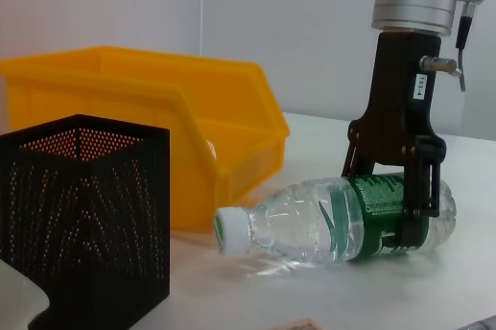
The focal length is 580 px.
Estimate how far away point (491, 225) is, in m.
0.514
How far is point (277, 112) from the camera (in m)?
0.548
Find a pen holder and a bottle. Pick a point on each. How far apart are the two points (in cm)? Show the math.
Pen holder: pixel (81, 182), depth ≈ 29.5 cm
Bottle: pixel (339, 219), depth ≈ 41.2 cm
Offset in the image plane ≈ 15.0 cm
Depth offset = 41.2 − 29.5 = 11.7 cm
Total distance = √(offset in the image plane² + depth offset²) = √(15.0² + 11.7²) = 19.0 cm
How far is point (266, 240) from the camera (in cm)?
40.2
